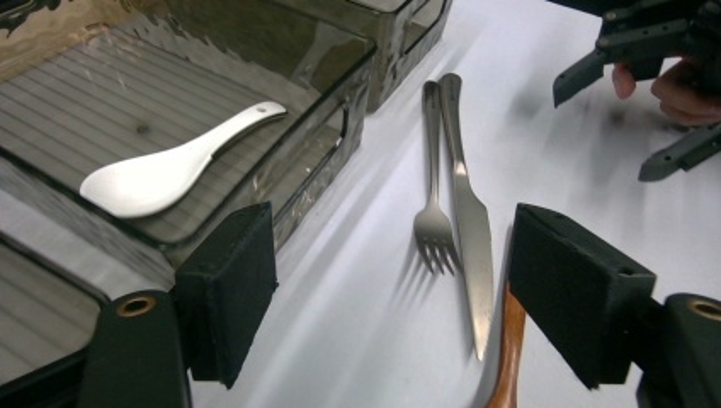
### I'd like to know which is nearer the camera: the spot at (441,211) or the spot at (295,339).
Of the two, the spot at (441,211) and the spot at (295,339), the one nearest the camera is the spot at (295,339).

### Pick the farther one: the spot at (419,379) or the spot at (264,116).
Measured from the camera, the farther of the spot at (419,379) and the spot at (264,116) is the spot at (264,116).

### Give the depth of the spot at (522,356) relative to the camera.
The depth of the spot at (522,356) is 190 millimetres.

### distance from the spot at (264,116) to the spot at (522,356)?
Between the spot at (264,116) and the spot at (522,356), the distance is 214 millimetres.

### How distant is the spot at (141,187) from the spot at (295,339)?
The Euclidean distance from the spot at (295,339) to the spot at (141,187) measures 117 millimetres.

### What's the depth of the spot at (502,92) in this frame?
In this image, the depth of the spot at (502,92) is roughly 315 millimetres.

### Tell me the distance from the camera to the spot at (141,187).
In this image, the depth of the spot at (141,187) is roughly 201 millimetres.

